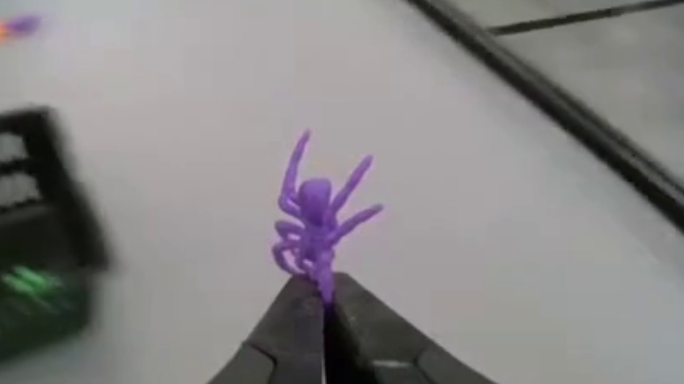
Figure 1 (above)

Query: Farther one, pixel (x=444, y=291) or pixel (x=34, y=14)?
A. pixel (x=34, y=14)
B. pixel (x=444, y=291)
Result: A
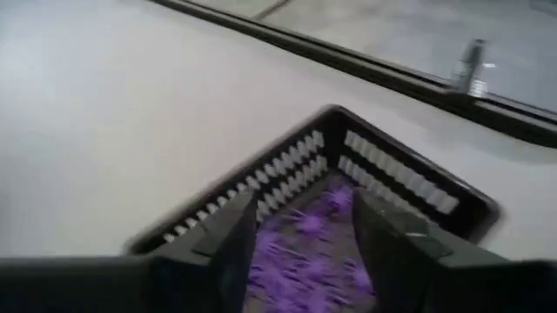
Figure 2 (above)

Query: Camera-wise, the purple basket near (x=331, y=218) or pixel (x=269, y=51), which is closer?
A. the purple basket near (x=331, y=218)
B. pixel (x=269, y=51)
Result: A
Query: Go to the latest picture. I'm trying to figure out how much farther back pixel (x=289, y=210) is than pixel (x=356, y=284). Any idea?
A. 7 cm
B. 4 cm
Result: B
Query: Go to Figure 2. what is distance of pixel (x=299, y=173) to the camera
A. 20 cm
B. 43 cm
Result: A
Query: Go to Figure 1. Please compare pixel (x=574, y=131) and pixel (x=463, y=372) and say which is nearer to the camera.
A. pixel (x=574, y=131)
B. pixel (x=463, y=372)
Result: B
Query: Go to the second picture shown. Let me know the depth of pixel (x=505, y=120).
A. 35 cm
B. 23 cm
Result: B
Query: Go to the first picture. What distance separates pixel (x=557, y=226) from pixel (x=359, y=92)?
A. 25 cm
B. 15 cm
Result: B
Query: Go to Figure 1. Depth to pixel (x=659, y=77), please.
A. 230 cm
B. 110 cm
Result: A
